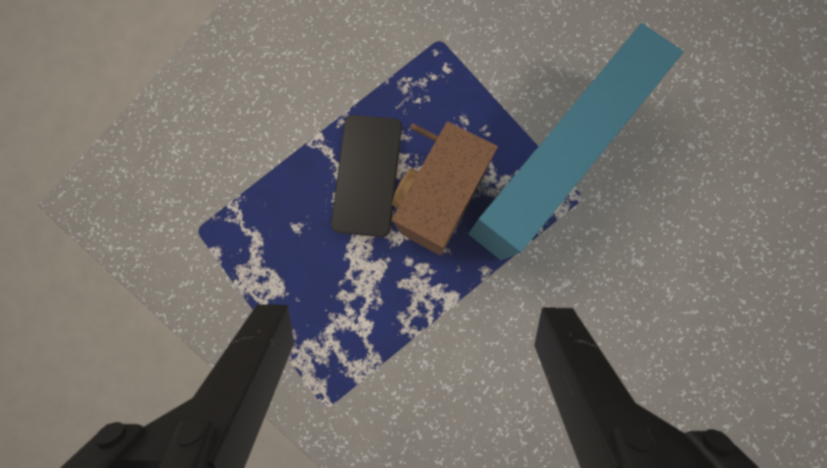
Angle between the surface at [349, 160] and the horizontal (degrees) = 0°
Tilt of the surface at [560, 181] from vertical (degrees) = 90°
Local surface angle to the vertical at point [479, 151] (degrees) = 90°
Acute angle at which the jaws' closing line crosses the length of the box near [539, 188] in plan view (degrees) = 51°
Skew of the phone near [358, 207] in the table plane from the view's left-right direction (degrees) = 84°
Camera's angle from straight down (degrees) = 8°
